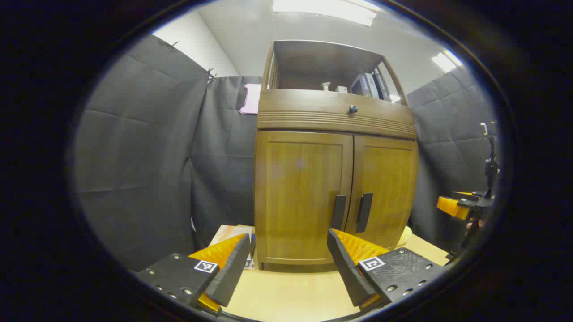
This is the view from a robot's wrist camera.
**How long would a straight line from the spot at pixel [191, 251] to the spot at pixel [181, 88] be, in cm? Just the number.**
131

**Find the distance between the spot at pixel [262, 253] and the spot at pixel [267, 133]. (Unit: cm) Just the number.**
47

**what depth is the spot at pixel [279, 56] at
(Unit: cm) Just the number.**
66

**Measure how far the spot at pixel [360, 113] and the spot at pixel [279, 56] are from each other. (Unit: cm) Just the number.**
69

**What depth would a depth sensor at the camera report for the spot at pixel [267, 133], in cm? Just the number.**
40

